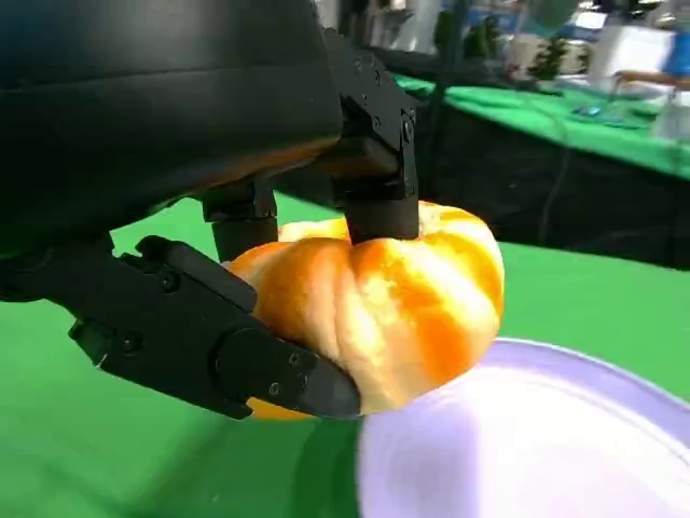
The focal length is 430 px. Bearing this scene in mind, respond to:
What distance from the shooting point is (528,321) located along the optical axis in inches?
12.83

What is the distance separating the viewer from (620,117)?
2.915ft

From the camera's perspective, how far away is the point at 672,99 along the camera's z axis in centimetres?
74.7

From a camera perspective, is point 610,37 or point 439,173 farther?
point 610,37

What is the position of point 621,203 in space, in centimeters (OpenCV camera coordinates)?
(48.5, -10.3, 75.4)

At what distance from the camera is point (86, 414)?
201 millimetres

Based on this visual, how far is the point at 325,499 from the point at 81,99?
17.7 cm

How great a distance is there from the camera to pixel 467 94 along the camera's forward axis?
757 millimetres

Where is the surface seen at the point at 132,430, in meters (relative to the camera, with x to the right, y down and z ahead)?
(-0.102, 0.079, 0.197)

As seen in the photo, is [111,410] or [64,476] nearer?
[64,476]

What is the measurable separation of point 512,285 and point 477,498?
0.741ft

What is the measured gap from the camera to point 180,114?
0.200ft

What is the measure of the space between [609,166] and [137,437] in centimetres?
80.8

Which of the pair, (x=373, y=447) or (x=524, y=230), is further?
(x=524, y=230)

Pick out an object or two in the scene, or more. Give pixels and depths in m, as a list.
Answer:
- bread [399, 303]: 0.122 m
- plate [539, 454]: 0.209 m

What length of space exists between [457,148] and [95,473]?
2.296 feet

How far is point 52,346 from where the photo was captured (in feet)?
0.78

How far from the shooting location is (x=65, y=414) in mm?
199
